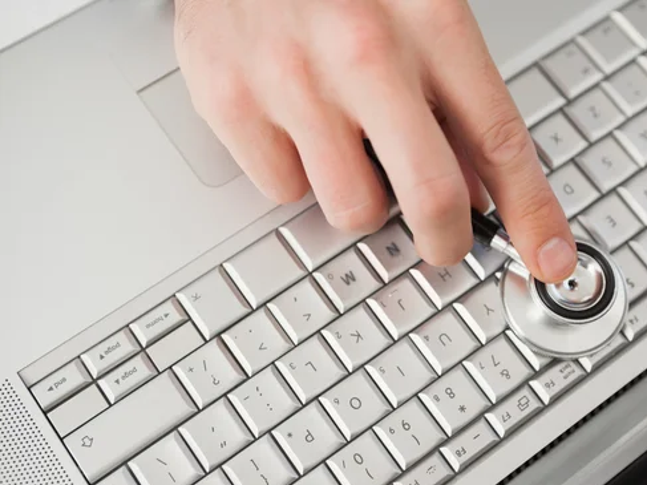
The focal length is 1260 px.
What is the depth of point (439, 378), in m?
0.426
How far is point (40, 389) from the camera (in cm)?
41.8
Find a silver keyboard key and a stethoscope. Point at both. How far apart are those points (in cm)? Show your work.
Silver keyboard key: pixel (129, 427), depth ≈ 41.5 cm
Stethoscope: pixel (561, 302), depth ≈ 43.7 cm
Difference across the image ≈ 15.1 cm
Depth difference = 43.7 - 41.5 = 2.2 cm
Straight-line distance = √(difference across the image² + depth difference²) = √(15.1² + 2.2²) = 15.3 cm
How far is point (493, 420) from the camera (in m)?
0.424
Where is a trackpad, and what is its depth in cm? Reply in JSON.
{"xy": [189, 130], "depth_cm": 45.0}
